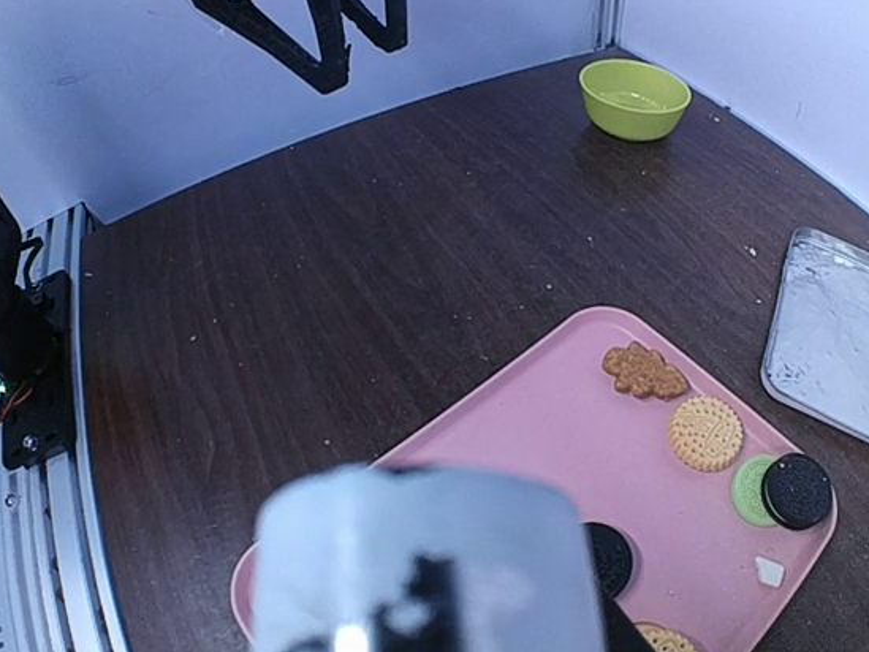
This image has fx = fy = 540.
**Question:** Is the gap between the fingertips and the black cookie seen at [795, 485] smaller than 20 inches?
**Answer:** yes

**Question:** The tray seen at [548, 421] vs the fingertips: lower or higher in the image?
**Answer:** higher

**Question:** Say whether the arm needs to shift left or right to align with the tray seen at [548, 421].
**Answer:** right

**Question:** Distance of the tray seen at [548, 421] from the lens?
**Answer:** around 12 inches

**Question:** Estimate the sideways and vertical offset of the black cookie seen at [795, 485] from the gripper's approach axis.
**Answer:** right: 8 inches / down: 4 inches

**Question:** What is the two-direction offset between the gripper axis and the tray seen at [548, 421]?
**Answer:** right: 2 inches / down: 4 inches

